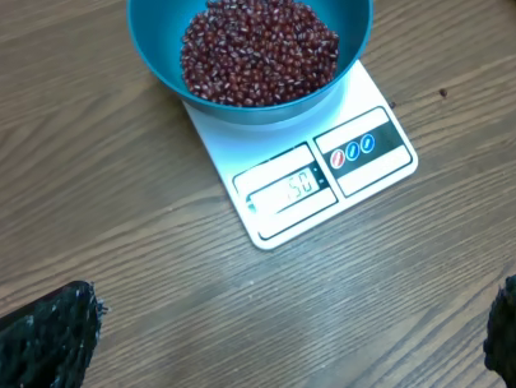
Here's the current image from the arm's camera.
How far must the fingertips go to be at the scale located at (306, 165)?
239 mm
